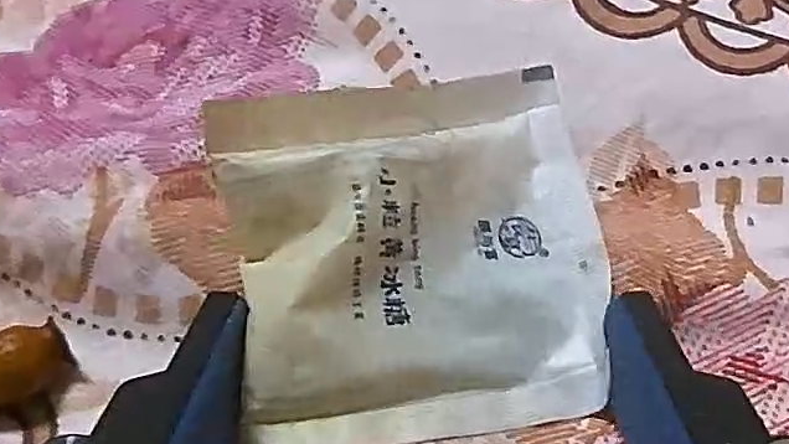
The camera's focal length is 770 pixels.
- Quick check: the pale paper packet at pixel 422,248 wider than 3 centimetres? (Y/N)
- Y
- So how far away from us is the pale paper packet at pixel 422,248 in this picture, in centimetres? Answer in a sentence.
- The pale paper packet at pixel 422,248 is at a depth of 12.0 centimetres.
